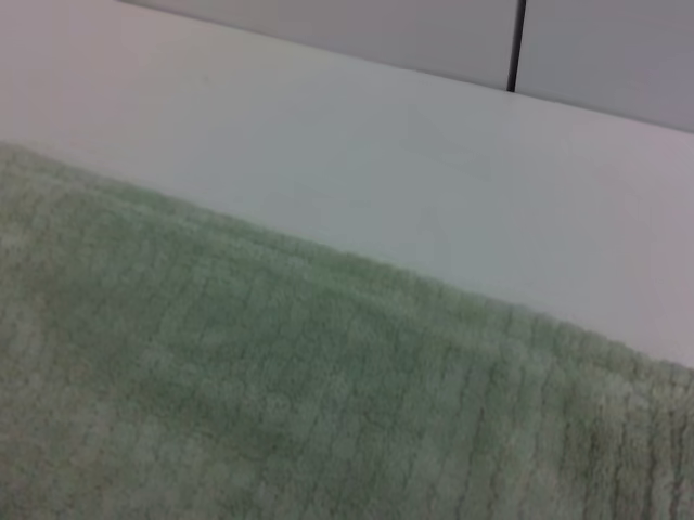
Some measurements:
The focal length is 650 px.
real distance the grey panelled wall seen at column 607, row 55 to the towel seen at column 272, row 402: 19.9 cm
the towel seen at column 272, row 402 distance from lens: 22.8 cm
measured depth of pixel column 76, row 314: 25.5 cm
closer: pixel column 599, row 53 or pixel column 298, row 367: Pixel column 298, row 367
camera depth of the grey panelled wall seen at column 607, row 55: 28.0 cm
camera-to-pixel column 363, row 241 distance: 26.9 cm
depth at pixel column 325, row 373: 23.2 cm
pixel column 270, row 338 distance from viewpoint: 24.2 cm
